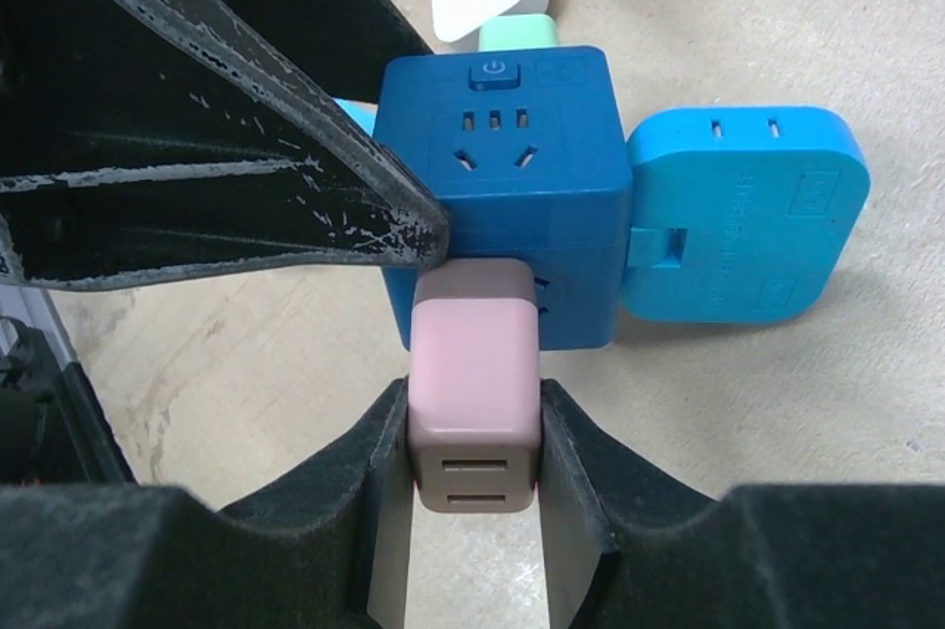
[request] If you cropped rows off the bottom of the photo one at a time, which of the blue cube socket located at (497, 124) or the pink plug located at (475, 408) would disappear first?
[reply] the pink plug
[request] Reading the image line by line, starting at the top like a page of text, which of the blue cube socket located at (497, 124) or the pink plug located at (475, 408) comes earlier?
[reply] the blue cube socket
